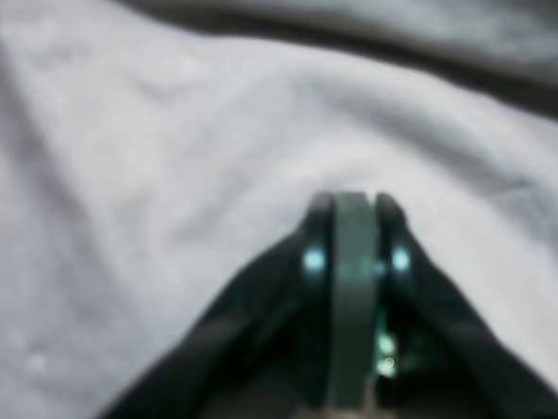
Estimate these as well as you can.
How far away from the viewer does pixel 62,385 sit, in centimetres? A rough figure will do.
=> 12 centimeters
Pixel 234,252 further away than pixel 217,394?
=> Yes
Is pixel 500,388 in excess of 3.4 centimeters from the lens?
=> Yes
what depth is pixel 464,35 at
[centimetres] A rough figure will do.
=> 12 centimeters
